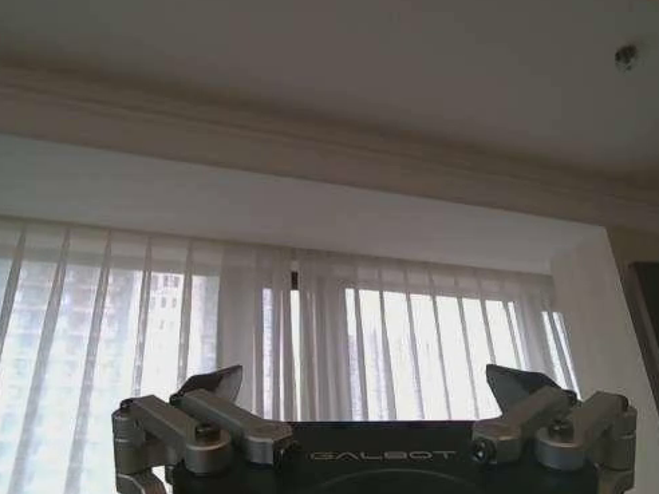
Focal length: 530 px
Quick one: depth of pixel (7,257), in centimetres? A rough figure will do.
240 centimetres

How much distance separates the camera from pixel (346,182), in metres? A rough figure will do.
2.13 metres

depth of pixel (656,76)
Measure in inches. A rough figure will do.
76 inches

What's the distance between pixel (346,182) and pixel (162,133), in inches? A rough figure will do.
28 inches

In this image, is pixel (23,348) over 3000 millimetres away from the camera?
nope

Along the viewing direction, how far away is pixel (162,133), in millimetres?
1935 millimetres

